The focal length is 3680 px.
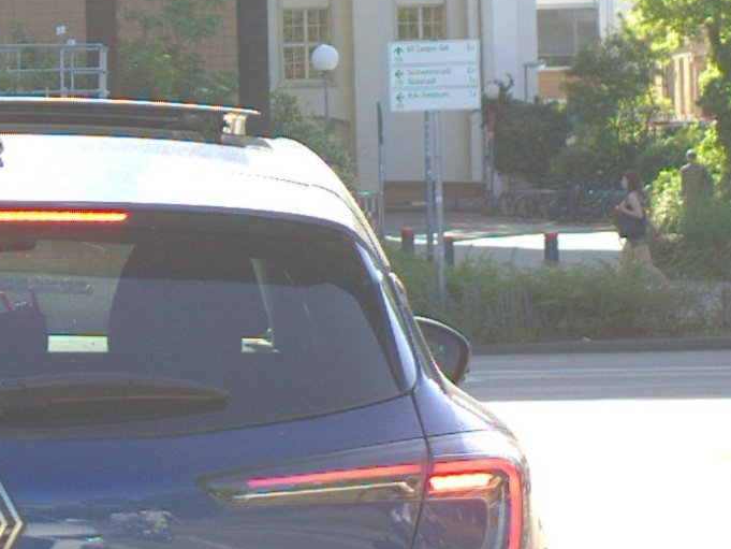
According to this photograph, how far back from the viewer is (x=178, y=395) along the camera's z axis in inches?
192

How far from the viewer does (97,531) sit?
15.9 feet

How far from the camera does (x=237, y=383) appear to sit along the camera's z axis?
4965 mm

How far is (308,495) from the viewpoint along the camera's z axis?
16.2 feet

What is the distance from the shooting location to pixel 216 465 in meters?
4.99

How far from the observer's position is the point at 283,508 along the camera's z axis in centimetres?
491

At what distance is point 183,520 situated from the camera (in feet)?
16.1
